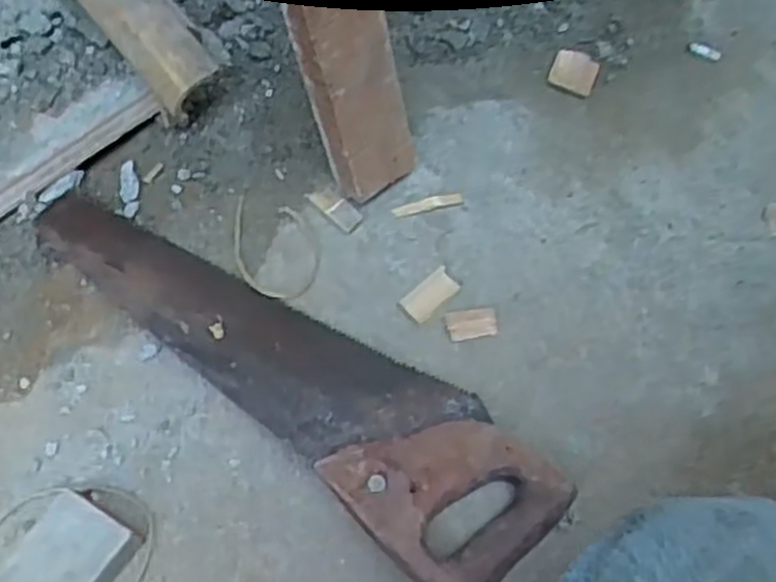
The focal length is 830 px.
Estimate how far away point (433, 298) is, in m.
0.649
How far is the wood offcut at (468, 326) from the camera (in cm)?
65.0
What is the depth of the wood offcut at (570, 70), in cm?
77.1
